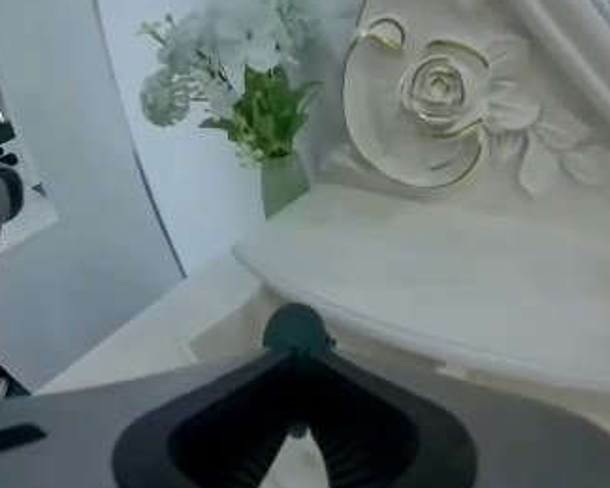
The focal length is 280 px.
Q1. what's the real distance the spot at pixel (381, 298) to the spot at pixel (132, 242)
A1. 76.8 cm

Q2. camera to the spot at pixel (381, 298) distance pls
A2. 15.9 cm

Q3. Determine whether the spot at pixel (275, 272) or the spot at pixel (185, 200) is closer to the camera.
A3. the spot at pixel (275, 272)

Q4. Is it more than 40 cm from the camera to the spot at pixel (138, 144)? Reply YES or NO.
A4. YES

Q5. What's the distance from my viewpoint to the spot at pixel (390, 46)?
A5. 17.3 cm

